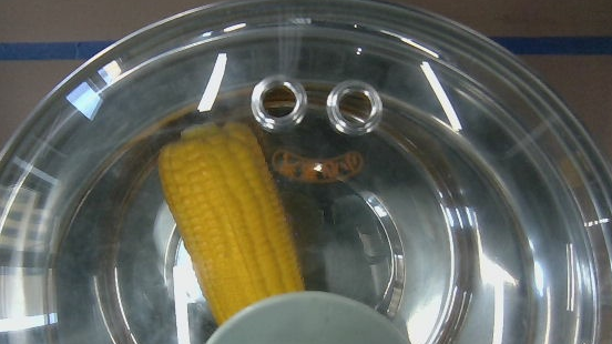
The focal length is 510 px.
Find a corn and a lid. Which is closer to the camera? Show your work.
Corn: pixel (216, 181), depth: about 22.2 cm
Lid: pixel (448, 196), depth: about 25.2 cm
Compare the depths: 22.2 < 25.2
Answer: corn
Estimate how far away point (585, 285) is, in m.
0.20
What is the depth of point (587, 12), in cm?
29.1
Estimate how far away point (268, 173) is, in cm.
23.9
